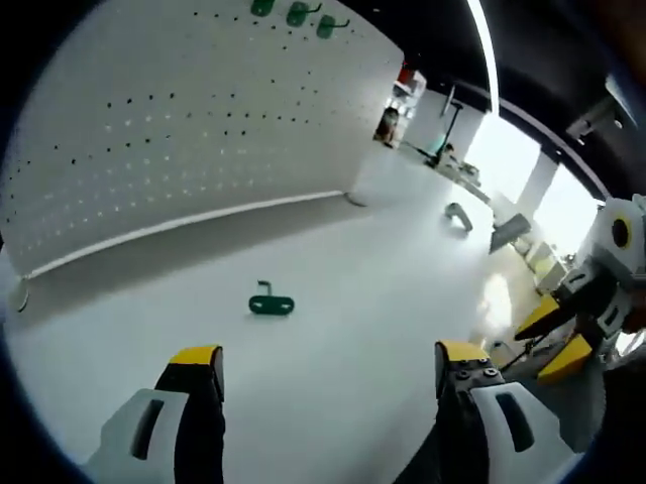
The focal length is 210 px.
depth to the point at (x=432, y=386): 177 mm
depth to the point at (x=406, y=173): 952 mm
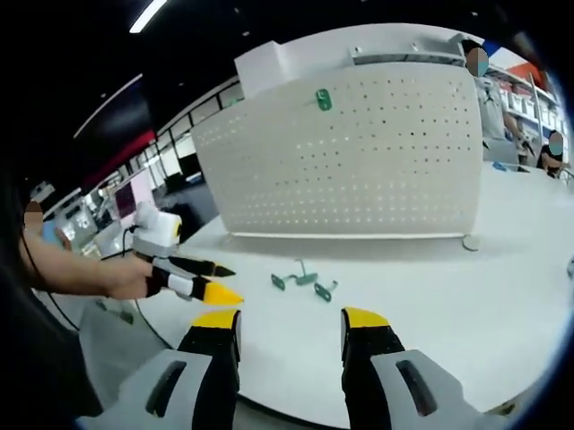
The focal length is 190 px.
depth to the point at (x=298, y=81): 299 mm
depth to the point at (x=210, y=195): 2348 mm
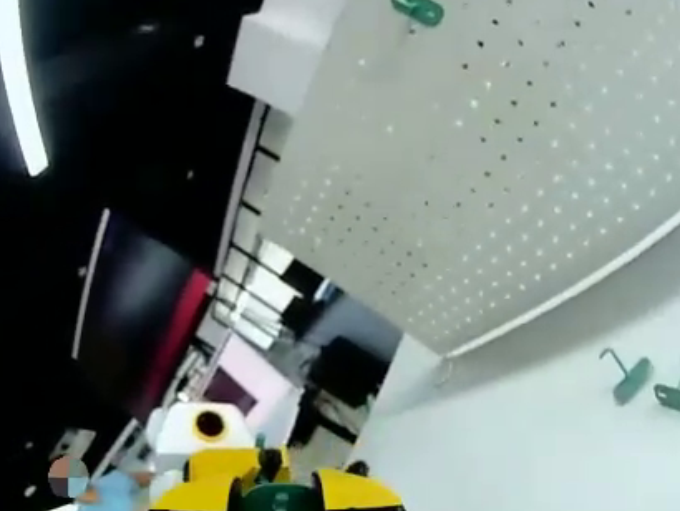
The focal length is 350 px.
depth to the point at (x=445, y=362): 548 mm
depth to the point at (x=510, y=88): 257 mm
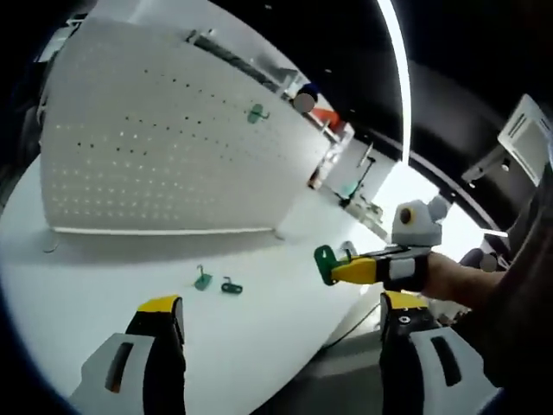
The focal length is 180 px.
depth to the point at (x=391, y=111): 2841 mm
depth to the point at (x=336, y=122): 4322 mm
